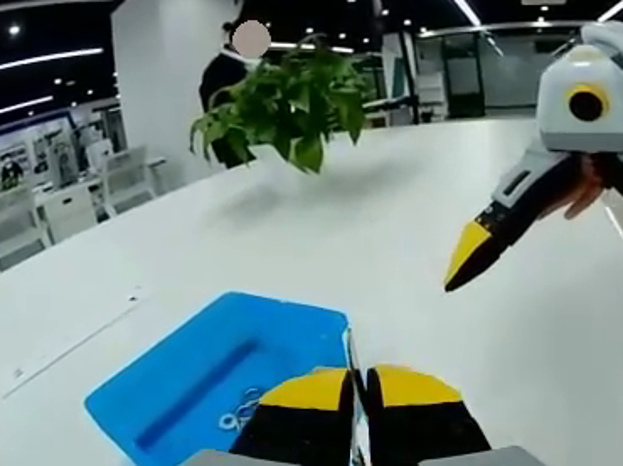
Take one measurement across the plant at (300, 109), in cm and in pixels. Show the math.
Physical size ≈ 30.7 cm
Edges: (237, 155), (354, 70)
Size in pixels = sqrt((354 - 237)^2 + (155 - 70)^2) = 145 px
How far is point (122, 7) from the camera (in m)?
2.730
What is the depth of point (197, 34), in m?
2.945
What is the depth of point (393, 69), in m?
1.994
